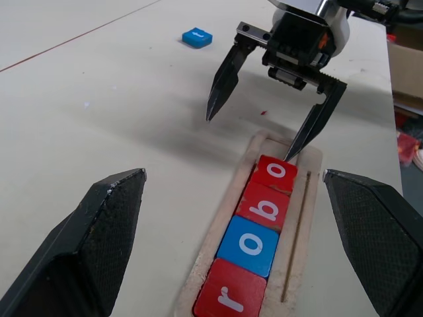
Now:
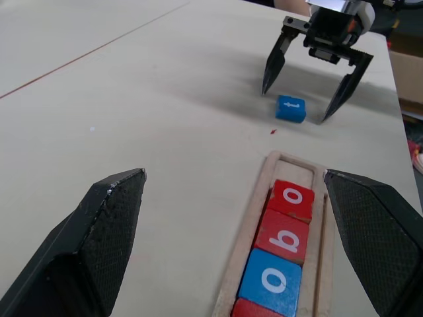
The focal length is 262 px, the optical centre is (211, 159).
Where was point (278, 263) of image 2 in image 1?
[256, 230]
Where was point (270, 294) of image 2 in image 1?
[246, 255]
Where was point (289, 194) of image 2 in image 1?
[272, 168]
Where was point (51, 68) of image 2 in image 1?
[48, 46]
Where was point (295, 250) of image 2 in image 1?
[274, 219]
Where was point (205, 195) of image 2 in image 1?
[192, 168]
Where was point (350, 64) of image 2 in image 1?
moved
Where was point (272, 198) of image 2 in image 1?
[256, 171]
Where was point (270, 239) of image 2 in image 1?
[251, 208]
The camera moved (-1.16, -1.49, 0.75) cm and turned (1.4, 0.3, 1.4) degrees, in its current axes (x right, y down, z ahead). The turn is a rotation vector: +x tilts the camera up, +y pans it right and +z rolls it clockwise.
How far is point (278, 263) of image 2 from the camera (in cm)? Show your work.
Match in image 1: (256, 230)
Lens distortion: small
Without the rotation = (256, 230) rotated by (-1.4, -0.3, -1.4) degrees = (257, 236)
Parallax in y = 236 - 263 = -27 px
Pixels from centre = 236 - 159 = 77 px
Depth = (focal length · move down - pixels from centre · move ahead) / parallax = (262 · (-1.49) - 77 · 0.75) / (-27) = (-390.38 - 57.75) / (-27) = -448.13 / (-27) = 16.6 cm
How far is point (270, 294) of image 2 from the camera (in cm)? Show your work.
Match in image 1: (246, 255)
Lens distortion: small
Without the rotation = (246, 255) rotated by (-1.4, -0.3, -1.4) degrees = (247, 261)
Parallax in y = 261 - 294 = -33 px
Pixels from centre = 261 - 159 = 102 px
Depth = (focal length · move down - pixels from centre · move ahead) / parallax = (262 · (-1.49) - 102 · 0.75) / (-33) = (-390.38 - 76.5) / (-33) = -466.88 / (-33) = 14.1 cm
